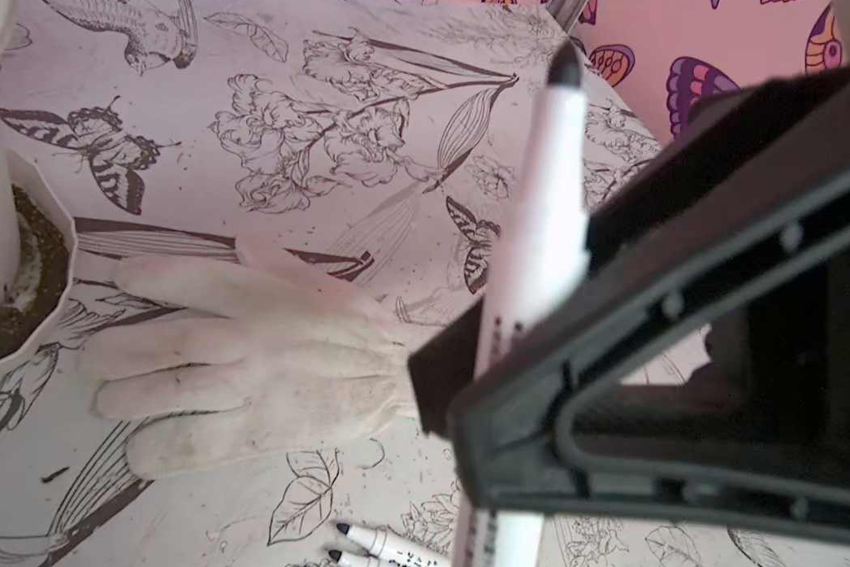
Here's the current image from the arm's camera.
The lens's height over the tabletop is 29cm.
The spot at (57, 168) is 0cm above the tabletop.
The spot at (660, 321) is 25cm above the tabletop.
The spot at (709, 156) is 25cm above the tabletop.
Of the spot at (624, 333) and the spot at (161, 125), the spot at (161, 125) is lower.
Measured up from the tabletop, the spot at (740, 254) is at 26cm.
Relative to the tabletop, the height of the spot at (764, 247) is 26cm.
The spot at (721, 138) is 25cm above the tabletop.
